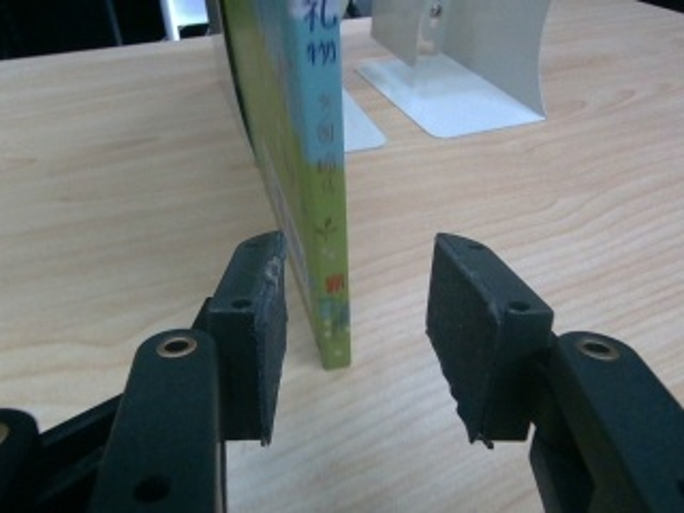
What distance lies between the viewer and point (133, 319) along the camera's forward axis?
0.18 m

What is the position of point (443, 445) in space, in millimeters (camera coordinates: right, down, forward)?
(32, 59, 147)

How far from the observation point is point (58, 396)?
0.15m

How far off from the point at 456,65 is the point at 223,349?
1.228 feet

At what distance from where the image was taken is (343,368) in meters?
0.17

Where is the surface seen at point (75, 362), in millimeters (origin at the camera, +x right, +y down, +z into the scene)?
(-98, 39, 165)

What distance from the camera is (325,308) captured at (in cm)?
14.2

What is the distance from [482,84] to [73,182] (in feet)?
0.96

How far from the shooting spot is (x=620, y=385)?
64 mm

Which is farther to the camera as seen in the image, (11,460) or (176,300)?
(176,300)

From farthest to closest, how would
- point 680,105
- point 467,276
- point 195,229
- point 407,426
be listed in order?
1. point 680,105
2. point 195,229
3. point 407,426
4. point 467,276

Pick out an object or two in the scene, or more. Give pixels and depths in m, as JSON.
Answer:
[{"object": "book", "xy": [308, 161], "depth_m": 0.108}, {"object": "rack", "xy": [460, 65], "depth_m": 0.386}]

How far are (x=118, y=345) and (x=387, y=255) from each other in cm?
11.9

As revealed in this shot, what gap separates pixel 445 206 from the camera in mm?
243

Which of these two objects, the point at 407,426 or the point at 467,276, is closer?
the point at 467,276

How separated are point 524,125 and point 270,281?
0.920 ft

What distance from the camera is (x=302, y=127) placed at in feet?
0.34

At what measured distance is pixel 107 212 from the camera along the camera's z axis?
0.758 ft
